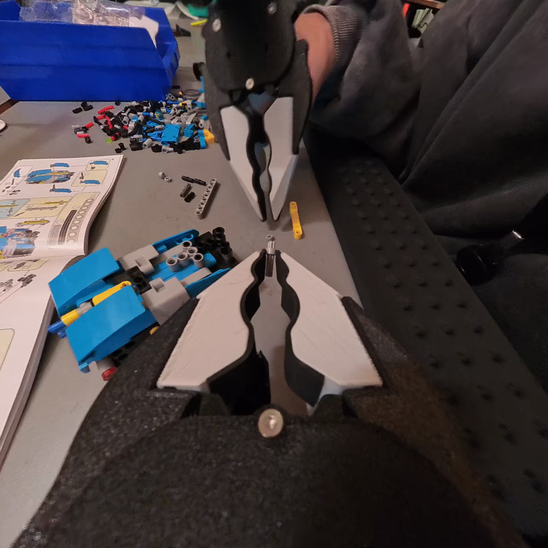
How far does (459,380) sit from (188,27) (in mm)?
1334

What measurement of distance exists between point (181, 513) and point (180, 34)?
1200 mm

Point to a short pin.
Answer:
[269,258]

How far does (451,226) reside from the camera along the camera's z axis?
223 millimetres

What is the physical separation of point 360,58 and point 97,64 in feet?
1.436

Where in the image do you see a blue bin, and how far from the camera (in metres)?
[83,59], 0.380 metres

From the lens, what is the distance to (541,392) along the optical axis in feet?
0.496

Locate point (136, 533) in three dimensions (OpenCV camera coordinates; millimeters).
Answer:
(-22, 42, 38)

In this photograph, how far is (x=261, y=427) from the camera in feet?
0.167

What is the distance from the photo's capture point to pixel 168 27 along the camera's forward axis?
49.6cm

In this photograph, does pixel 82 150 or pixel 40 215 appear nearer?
pixel 40 215

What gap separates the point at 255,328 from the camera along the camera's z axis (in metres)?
0.189

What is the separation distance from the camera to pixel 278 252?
0.141 metres

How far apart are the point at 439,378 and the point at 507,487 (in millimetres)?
56

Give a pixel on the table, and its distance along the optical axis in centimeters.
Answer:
(142, 213), 26.2 centimeters

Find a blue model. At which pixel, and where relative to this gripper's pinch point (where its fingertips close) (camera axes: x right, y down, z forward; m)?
(118, 296), offset (-0.092, 0.028, -0.017)

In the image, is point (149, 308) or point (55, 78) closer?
point (149, 308)

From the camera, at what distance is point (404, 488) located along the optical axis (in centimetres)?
4.3

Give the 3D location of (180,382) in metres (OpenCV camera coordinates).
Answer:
(-0.026, 0.030, 0.064)

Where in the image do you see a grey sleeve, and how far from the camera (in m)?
(370, 59), 0.229 m

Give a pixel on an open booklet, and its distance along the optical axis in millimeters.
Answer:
(44, 207), 242 millimeters

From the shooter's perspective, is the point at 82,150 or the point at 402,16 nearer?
the point at 402,16

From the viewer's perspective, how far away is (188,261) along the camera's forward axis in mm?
170
